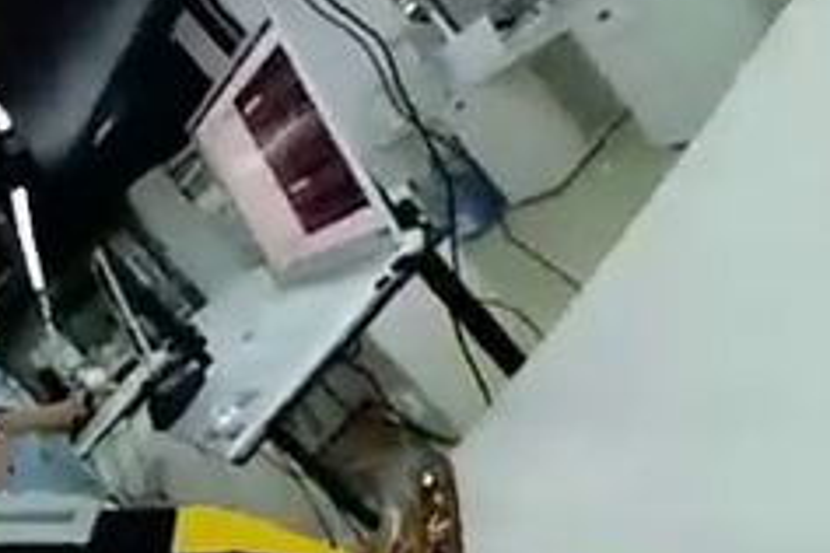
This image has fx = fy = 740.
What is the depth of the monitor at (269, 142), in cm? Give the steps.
Actual span ≈ 22.4 cm
Edge pixels: (228, 76), (339, 254)
Span in pixels = √((339 − 228)² + (254 − 76)²) = 210 px
Depth = focal length × actual span / span in pixels = 740 × 22.4 / 210 = 78.9 cm
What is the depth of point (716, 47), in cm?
253.0
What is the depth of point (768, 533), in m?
0.293
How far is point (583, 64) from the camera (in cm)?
374.6
